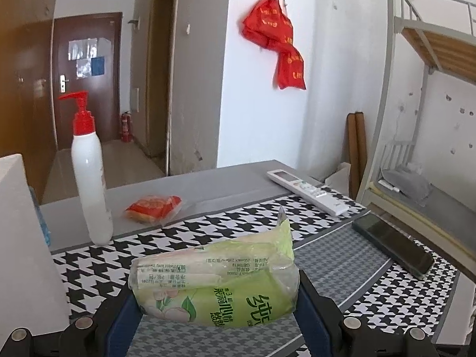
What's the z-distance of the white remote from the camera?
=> 44.7 centimetres
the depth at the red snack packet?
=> 35.7 centimetres
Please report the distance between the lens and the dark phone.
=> 31.7 centimetres
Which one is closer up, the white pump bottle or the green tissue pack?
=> the green tissue pack
